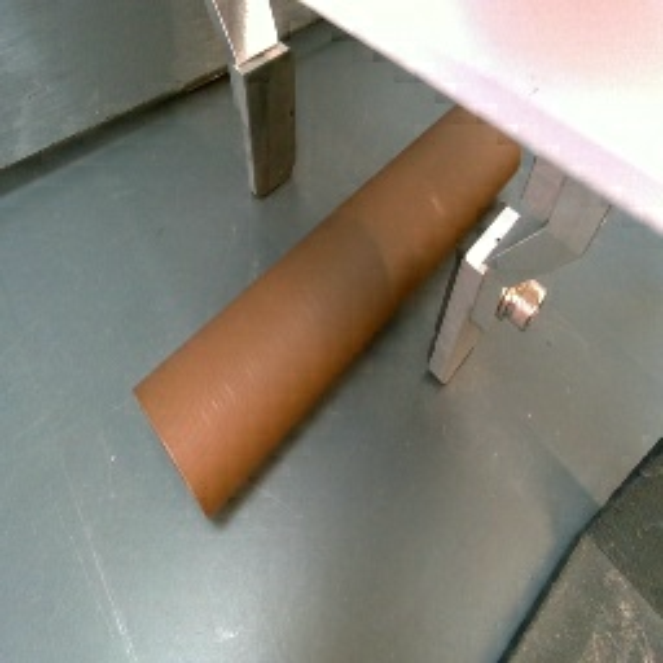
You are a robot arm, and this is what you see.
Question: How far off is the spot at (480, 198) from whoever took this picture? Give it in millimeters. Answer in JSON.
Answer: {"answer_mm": 147}

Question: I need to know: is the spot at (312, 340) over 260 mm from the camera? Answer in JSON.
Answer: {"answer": false}

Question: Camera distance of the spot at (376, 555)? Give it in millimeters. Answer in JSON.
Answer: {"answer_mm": 106}

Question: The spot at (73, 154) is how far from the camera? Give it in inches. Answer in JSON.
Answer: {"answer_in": 7.0}

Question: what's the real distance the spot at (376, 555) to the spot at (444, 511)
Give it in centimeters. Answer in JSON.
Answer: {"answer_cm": 2.1}

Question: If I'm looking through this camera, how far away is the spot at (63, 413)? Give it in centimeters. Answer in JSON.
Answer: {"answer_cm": 12.4}

